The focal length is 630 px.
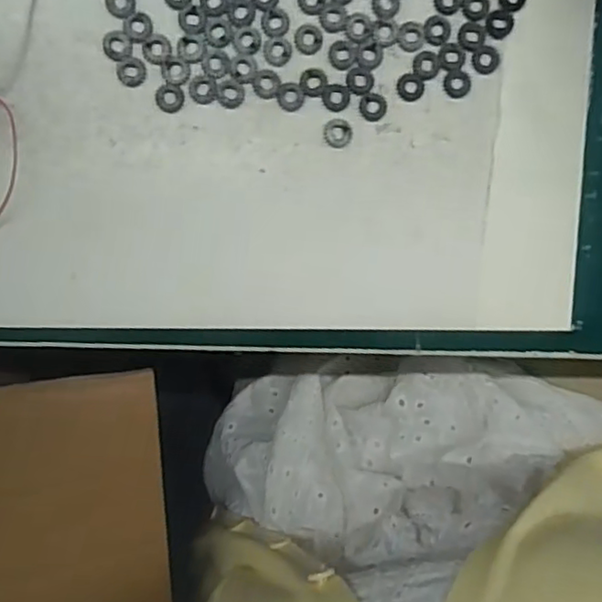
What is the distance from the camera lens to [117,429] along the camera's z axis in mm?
345

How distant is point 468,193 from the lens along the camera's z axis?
0.248 meters

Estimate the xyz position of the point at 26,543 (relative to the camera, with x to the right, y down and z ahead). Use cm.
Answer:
(-14.2, 12.5, 32.7)

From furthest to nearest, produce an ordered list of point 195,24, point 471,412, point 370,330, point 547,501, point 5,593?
1. point 471,412
2. point 5,593
3. point 547,501
4. point 370,330
5. point 195,24

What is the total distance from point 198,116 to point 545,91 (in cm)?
13.4

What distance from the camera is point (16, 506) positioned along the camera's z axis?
1.046 ft

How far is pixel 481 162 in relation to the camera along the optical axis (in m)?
0.247

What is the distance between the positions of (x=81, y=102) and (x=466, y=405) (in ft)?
0.890

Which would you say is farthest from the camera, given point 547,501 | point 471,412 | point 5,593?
point 471,412

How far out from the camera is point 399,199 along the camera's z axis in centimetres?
24.7

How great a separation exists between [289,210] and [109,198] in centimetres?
6.8

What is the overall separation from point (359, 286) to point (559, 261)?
82 mm

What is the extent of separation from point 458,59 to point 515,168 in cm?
4.8

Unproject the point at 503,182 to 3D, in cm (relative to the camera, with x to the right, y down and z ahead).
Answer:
(8.0, -4.7, 24.9)

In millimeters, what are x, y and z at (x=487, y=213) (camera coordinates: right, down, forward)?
(74, -35, 251)

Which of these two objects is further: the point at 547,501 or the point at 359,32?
the point at 547,501

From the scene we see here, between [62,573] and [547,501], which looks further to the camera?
[62,573]

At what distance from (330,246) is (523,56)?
0.340 ft

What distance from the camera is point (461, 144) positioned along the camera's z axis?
0.803 feet

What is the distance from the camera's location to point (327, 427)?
1.291 feet

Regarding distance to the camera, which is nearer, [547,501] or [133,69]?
[133,69]

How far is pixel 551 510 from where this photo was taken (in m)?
0.284

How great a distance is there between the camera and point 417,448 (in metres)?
0.392
